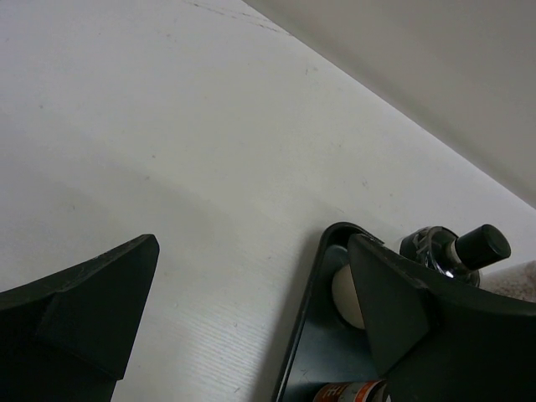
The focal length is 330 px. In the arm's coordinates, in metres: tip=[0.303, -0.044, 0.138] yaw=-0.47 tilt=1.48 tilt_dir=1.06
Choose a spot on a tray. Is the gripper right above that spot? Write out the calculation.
Tray: pixel (306, 335)
Where the gripper would land: (178, 311)
Error right in the image ≈ 0.111 m
Error up in the image ≈ -0.006 m
Image right, in the arm's axes = (cos(yaw), sin(yaw)) = (cos(-0.47), sin(-0.47)) = (0.892, -0.453)
Image up, in the arm's axes = (-sin(yaw), cos(yaw)) = (0.453, 0.892)
Move = error right × image right + error up × image up = 0.111 × (0.892, -0.453) + (-0.006) × (0.453, 0.892) = (0.096, -0.056) m
New position = tip + move = (0.303, -0.044) + (0.096, -0.056) = (0.399, -0.100) m
Distance to move = √(0.096² + (-0.056)²) = 0.111 m
Lined up (within 0.02 m)? 0.111 ≥ 0.02, so no
